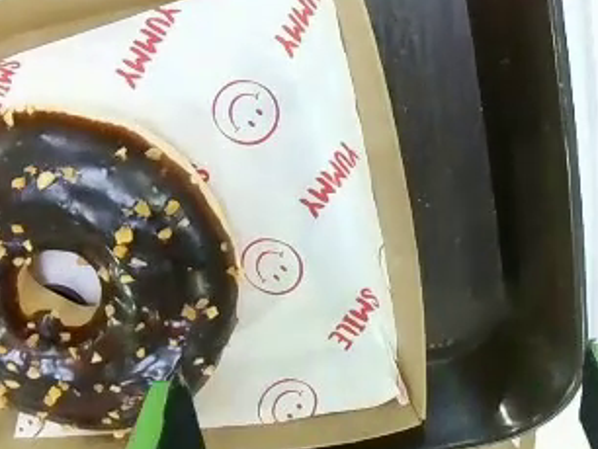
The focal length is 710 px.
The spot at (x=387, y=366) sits 8.0 inches from the camera.
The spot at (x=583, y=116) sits 14.7 inches from the camera.
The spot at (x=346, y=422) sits 8.1 inches from the camera.
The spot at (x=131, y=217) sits 6.5 inches from the camera.
